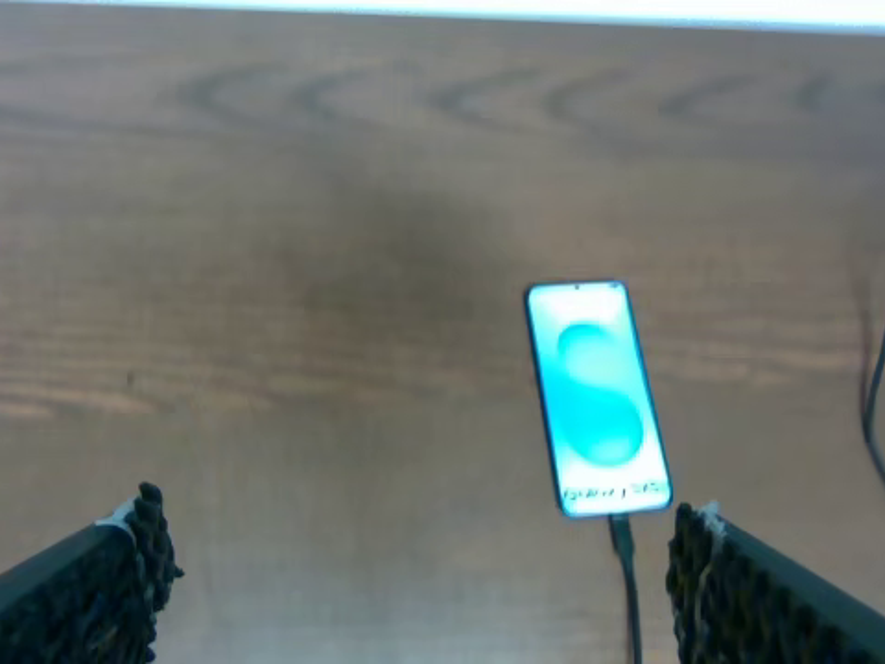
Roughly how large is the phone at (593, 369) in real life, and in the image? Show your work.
Real span ≈ 15.7 cm
Endpoints: (578, 283), (618, 512)
Apparent span = √((618 - 578)² + (512 - 283)²) = 232 px
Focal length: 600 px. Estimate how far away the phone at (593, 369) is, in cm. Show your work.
Distance from the camera = focal length × real span / apparent span = 600 × 15.7 / 232 = 40.6 cm
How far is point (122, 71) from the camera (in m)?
0.466
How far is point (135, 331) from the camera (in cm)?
39.0
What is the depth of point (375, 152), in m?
0.463
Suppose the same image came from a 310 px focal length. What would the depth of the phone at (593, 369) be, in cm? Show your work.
Distance from the camera = focal length × real span / apparent span = 310 × 15.7 / 232 = 21.0 cm
